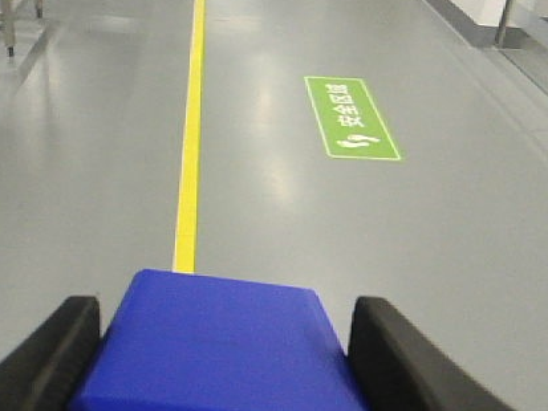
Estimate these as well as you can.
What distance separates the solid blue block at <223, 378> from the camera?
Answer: 10.9 centimetres
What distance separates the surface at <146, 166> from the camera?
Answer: 212.9 centimetres
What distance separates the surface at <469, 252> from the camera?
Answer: 192.3 centimetres
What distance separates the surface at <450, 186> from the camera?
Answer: 223.8 centimetres
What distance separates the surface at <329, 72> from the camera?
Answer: 302.4 centimetres
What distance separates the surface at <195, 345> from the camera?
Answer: 11.8 centimetres
